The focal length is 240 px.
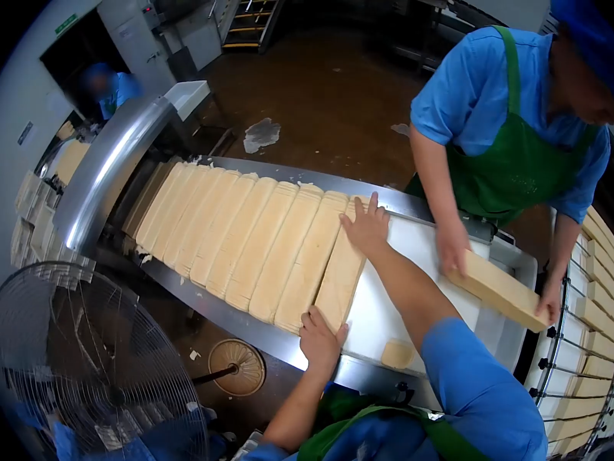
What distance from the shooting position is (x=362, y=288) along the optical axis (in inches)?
23.38

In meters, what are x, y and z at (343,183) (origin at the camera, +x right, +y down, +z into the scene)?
(0.109, -0.141, 0.695)

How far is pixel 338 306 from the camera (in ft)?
1.694

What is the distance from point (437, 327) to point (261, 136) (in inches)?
86.50

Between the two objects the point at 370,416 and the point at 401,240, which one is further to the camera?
the point at 401,240

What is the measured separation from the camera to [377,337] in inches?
21.03

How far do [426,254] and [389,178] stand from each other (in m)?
1.300

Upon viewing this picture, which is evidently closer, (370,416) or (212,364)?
(370,416)

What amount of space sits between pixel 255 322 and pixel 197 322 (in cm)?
134.4

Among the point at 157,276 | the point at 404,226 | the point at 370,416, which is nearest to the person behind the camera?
the point at 370,416

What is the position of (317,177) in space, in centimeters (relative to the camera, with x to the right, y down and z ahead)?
(3.1, -16.7, 73.1)

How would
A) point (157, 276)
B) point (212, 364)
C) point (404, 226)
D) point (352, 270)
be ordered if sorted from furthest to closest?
point (212, 364) → point (157, 276) → point (404, 226) → point (352, 270)

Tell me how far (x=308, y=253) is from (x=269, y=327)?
224 millimetres

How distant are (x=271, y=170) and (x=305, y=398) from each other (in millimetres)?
683

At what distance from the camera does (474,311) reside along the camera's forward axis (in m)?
0.484

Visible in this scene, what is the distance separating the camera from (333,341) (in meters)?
0.456

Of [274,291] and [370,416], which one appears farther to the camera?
[274,291]

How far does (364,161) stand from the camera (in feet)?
5.956

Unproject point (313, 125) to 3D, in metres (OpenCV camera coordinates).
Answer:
(0.047, -0.929, 1.952)

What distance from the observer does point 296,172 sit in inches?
30.25

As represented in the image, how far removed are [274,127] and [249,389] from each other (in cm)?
223.5

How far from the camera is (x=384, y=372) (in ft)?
1.546

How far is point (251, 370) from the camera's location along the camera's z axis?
1.344 metres
